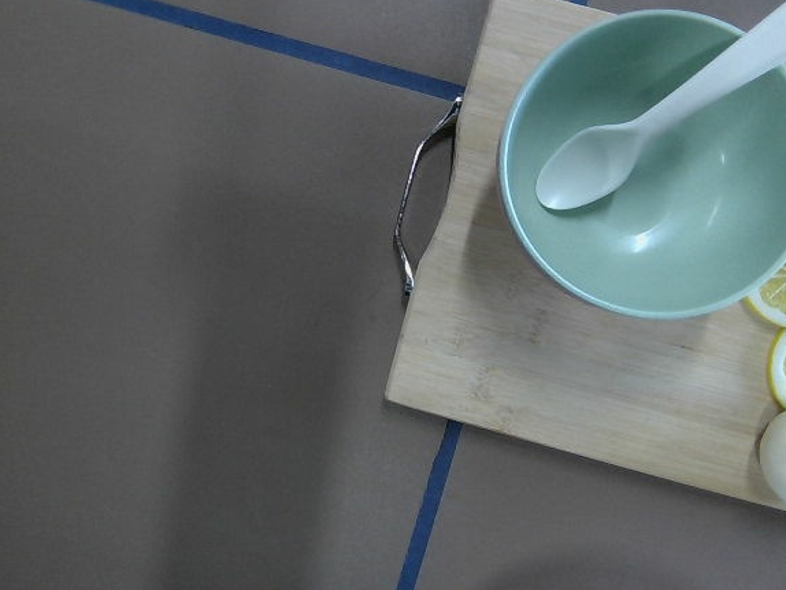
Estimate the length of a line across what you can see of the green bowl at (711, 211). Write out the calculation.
Actual span ≈ 13.6 cm
Edges: (538, 65), (780, 265)
Apparent span = √((780 − 538)² + (265 − 65)²) = 314 px
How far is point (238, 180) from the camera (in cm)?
36.5
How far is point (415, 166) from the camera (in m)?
0.360
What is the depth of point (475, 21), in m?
0.362
